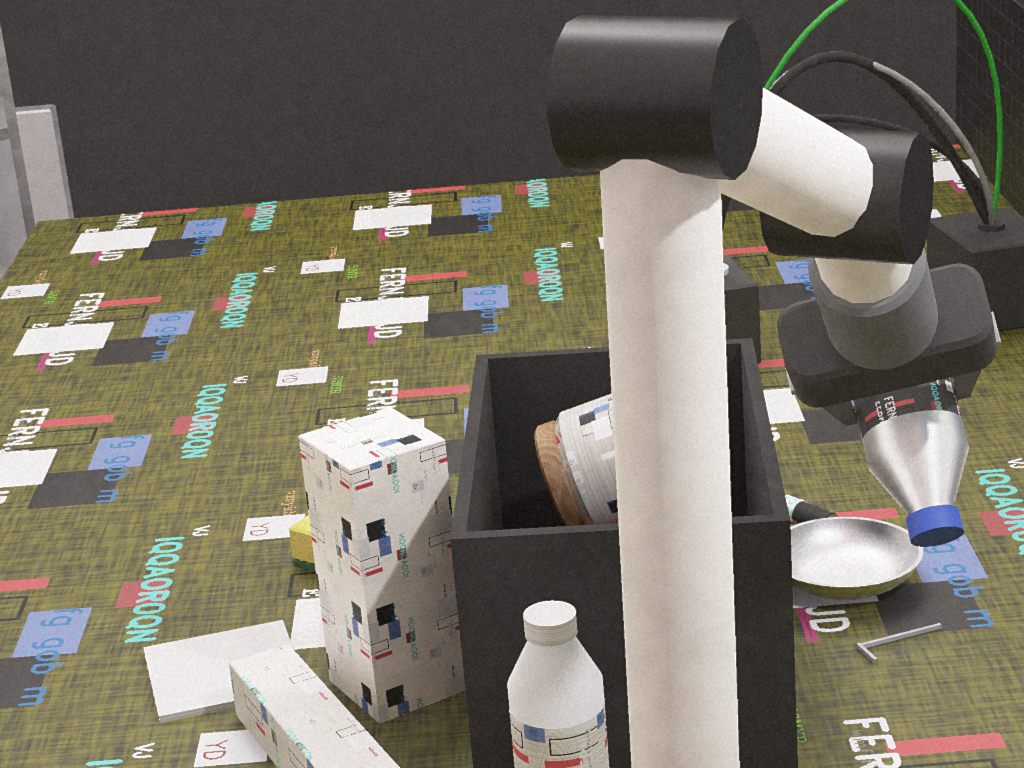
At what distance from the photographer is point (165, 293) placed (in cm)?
220.5

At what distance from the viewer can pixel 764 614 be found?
4.003 ft

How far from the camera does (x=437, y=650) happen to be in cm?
135.5

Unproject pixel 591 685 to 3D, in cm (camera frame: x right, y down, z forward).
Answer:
(4.5, 17.2, 116.4)

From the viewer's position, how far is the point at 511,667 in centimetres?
124.0

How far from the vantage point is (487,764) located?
1266 millimetres

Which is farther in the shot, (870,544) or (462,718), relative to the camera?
(870,544)

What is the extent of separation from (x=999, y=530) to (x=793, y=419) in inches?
10.52

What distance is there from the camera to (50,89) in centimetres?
414.3

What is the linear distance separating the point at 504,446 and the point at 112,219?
1.117 metres

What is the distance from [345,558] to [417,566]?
0.154ft

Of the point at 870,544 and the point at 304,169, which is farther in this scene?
the point at 304,169

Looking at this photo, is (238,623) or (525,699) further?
(238,623)

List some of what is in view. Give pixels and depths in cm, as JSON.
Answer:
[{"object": "tile", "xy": [205, 668], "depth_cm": 142.4}, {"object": "bowl", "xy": [851, 557], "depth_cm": 150.4}]

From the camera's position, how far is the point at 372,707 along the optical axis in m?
1.350

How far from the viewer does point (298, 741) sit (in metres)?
1.256

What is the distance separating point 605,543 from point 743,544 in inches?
3.19

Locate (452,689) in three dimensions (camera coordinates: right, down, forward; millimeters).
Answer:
(-40, 205, 1371)
